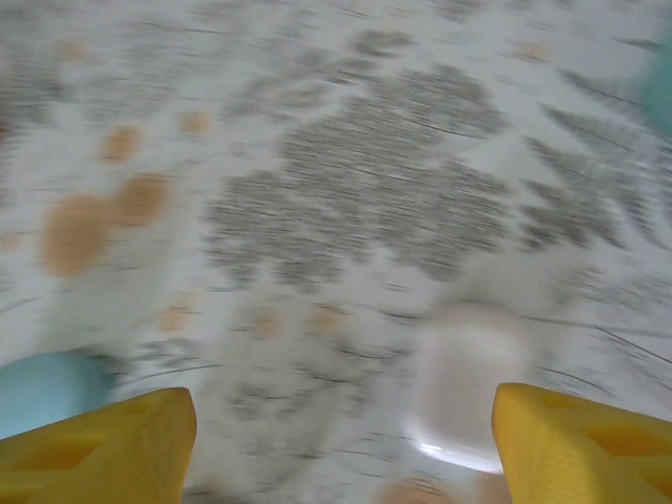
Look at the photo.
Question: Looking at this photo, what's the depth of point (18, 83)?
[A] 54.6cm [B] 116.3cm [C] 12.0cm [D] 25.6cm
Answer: [D]

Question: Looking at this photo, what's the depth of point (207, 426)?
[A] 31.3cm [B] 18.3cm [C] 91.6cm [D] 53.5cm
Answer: [B]

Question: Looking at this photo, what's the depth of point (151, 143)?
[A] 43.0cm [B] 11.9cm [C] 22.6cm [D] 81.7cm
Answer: [C]

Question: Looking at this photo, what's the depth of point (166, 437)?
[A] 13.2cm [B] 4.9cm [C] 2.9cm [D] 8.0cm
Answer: [D]

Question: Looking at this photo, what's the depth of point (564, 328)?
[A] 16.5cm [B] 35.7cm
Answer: [A]

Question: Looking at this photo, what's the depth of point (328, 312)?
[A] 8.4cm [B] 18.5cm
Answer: [B]

